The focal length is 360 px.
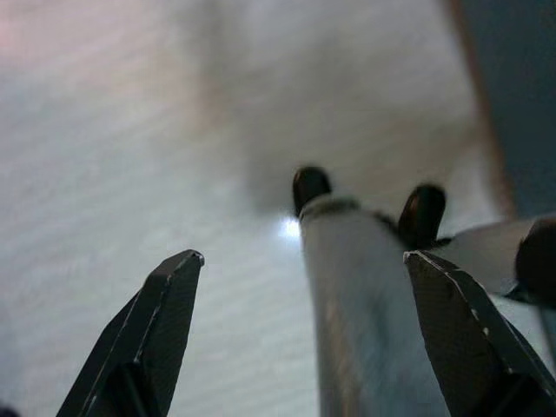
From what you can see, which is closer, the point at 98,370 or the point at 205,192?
the point at 98,370

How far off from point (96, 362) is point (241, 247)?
0.624 metres

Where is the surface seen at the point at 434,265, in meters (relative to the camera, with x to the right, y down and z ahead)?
(0.041, 0.015, 0.095)

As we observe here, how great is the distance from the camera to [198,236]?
685mm

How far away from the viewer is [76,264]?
2.277 feet

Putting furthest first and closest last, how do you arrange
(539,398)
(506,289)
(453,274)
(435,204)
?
(435,204) → (506,289) → (453,274) → (539,398)

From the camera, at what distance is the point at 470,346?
7.7cm

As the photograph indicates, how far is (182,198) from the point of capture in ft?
2.211

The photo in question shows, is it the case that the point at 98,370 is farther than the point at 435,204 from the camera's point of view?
No

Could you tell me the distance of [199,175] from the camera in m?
0.669

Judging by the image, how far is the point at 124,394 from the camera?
68 mm

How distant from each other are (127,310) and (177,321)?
0.045 feet

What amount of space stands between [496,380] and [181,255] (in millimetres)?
84

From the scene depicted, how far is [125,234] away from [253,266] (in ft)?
0.842

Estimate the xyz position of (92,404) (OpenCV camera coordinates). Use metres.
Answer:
(-0.033, 0.034, 0.061)

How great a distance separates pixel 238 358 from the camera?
2.380 feet

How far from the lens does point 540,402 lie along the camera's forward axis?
6.4 cm

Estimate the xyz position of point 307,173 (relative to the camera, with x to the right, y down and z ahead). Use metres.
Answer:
(0.049, -0.065, 0.660)

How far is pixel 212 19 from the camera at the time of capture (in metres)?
0.628

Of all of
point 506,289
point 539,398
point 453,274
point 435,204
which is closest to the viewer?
point 539,398

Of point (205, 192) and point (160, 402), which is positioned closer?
point (160, 402)

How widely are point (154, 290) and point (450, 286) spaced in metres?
0.071

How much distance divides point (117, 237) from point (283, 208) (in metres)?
0.329
